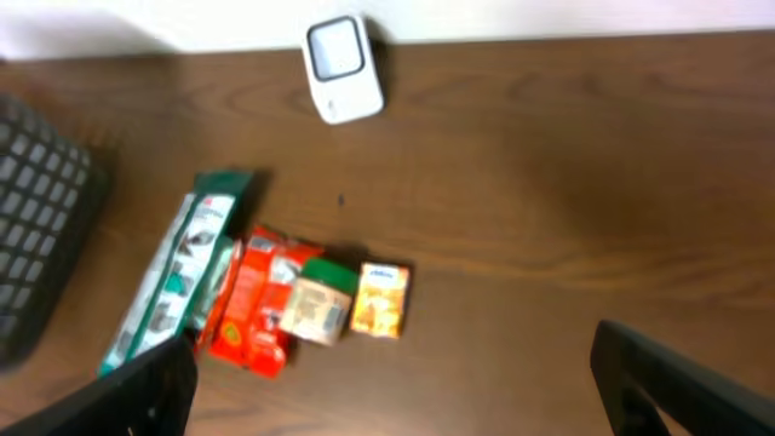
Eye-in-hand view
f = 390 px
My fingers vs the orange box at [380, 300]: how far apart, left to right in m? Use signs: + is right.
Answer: -0.005
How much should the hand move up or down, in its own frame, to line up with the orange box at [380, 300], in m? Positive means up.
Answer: -0.192
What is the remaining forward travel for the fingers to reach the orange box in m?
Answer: 0.282
